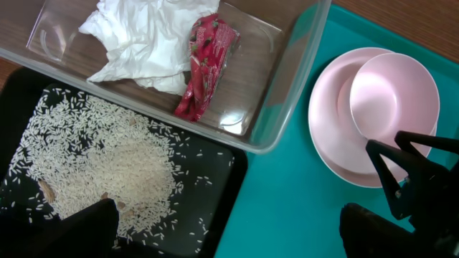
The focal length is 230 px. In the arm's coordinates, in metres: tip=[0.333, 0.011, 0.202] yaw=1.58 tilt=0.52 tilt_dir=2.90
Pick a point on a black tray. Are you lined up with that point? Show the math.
Black tray: pixel (223, 187)
Going straight down, the gripper lands at: (207, 162)
Gap right in the picture ≈ 0.021 m
Gap up in the picture ≈ -0.032 m
Picture right, in the arm's axes = (cos(yaw), sin(yaw)) = (cos(1.58), sin(1.58)) = (-0.009, 1.000)
Picture up, in the arm's axes = (-sin(yaw), cos(yaw)) = (-1.000, -0.009)
Move = gap right × picture right + gap up × picture up = 0.021 × (-0.009, 1.000) + (-0.032) × (-1.000, -0.009) = (0.032, 0.021) m
Target = tip + move = (0.333, 0.011) + (0.032, 0.021) = (0.365, 0.032) m
Distance to move = √(0.032² + 0.021²) = 0.038 m
Lined up (within 0.02 m)? 0.038 ≥ 0.02, so no
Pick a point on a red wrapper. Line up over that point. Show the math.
Red wrapper: pixel (206, 60)
Going straight down, the gripper lands at: (207, 162)
Gap right in the picture ≈ -0.004 m
Gap up in the picture ≈ 0.114 m
Picture right, in the arm's axes = (cos(yaw), sin(yaw)) = (cos(1.58), sin(1.58)) = (-0.009, 1.000)
Picture up, in the arm's axes = (-sin(yaw), cos(yaw)) = (-1.000, -0.009)
Move = gap right × picture right + gap up × picture up = -0.004 × (-0.009, 1.000) + 0.114 × (-1.000, -0.009) = (-0.114, -0.005) m
Target = tip + move = (0.333, 0.011) + (-0.114, -0.005) = (0.219, 0.006) m
Distance to move = √((-0.114)² + (-0.005)²) = 0.114 m
Already lined up (within 0.02 m)? 0.114 ≥ 0.02, so no
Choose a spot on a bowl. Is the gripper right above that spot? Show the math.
Bowl: pixel (391, 94)
Going straight down, the gripper lands at: (207, 162)
Gap right in the picture ≈ 0.259 m
Gap up in the picture ≈ 0.096 m
Picture right, in the arm's axes = (cos(yaw), sin(yaw)) = (cos(1.58), sin(1.58)) = (-0.009, 1.000)
Picture up, in the arm's axes = (-sin(yaw), cos(yaw)) = (-1.000, -0.009)
Move = gap right × picture right + gap up × picture up = 0.259 × (-0.009, 1.000) + 0.096 × (-1.000, -0.009) = (-0.098, 0.258) m
Target = tip + move = (0.333, 0.011) + (-0.098, 0.258) = (0.235, 0.269) m
Distance to move = √((-0.098)² + 0.258²) = 0.276 m
Lined up (within 0.02 m)? 0.276 ≥ 0.02, so no
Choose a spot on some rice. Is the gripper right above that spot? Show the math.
Rice: pixel (108, 168)
Going straight down, the gripper lands at: (207, 162)
Gap right in the picture ≈ -0.121 m
Gap up in the picture ≈ -0.008 m
Picture right, in the arm's axes = (cos(yaw), sin(yaw)) = (cos(1.58), sin(1.58)) = (-0.009, 1.000)
Picture up, in the arm's axes = (-sin(yaw), cos(yaw)) = (-1.000, -0.009)
Move = gap right × picture right + gap up × picture up = -0.121 × (-0.009, 1.000) + (-0.008) × (-1.000, -0.009) = (0.009, -0.121) m
Target = tip + move = (0.333, 0.011) + (0.009, -0.121) = (0.342, -0.110) m
Distance to move = √(0.009² + (-0.121)²) = 0.121 m
Lined up (within 0.02 m)? 0.121 ≥ 0.02, so no
